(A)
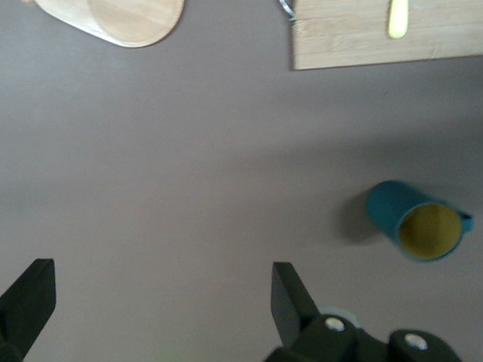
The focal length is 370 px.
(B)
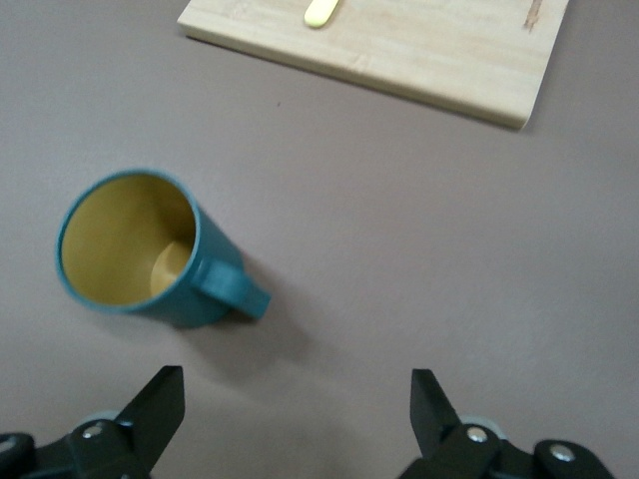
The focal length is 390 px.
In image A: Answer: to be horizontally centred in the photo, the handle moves left.
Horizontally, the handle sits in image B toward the left.
